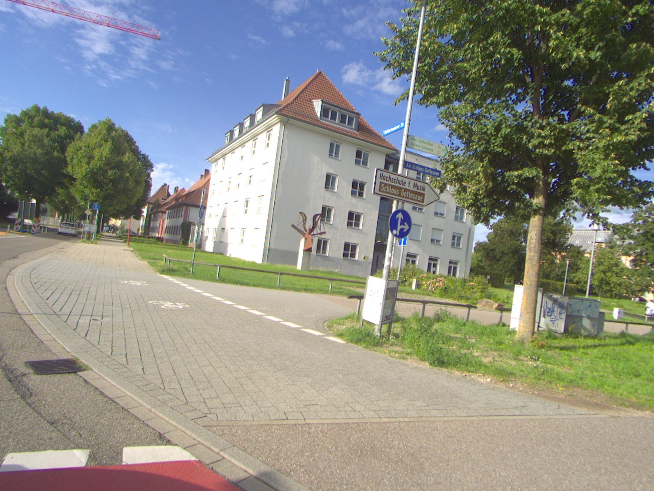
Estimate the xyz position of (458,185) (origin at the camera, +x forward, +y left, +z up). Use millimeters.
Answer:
(10719, -3454, 1519)

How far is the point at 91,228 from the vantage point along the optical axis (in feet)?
117

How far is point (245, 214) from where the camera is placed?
38190mm

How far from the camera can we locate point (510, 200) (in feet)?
32.4

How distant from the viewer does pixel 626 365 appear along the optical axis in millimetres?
7745

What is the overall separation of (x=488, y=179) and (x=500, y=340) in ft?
11.3

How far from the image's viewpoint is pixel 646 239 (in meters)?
60.8

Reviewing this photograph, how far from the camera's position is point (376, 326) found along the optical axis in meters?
9.96

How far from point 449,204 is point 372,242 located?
33.1 feet

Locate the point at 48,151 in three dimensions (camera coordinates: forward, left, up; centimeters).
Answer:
(5466, 3758, 1217)

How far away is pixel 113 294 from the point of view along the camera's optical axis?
376 inches

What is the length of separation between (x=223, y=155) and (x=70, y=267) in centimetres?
3513

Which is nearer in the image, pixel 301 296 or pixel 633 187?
pixel 633 187

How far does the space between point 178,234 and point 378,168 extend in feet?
228

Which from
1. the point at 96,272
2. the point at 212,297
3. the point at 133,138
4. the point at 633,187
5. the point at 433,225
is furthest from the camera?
the point at 133,138

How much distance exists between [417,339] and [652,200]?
597 cm

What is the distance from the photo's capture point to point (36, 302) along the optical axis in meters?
7.45

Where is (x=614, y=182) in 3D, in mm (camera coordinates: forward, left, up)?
(7861, -5555, 1173)

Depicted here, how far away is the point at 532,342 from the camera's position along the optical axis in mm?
8857

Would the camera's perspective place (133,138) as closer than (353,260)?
No

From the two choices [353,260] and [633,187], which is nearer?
[633,187]

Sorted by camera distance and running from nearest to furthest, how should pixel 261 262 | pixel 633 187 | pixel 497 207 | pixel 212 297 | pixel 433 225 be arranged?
1. pixel 633 187
2. pixel 497 207
3. pixel 212 297
4. pixel 261 262
5. pixel 433 225

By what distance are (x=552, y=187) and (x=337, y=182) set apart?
26.3 meters
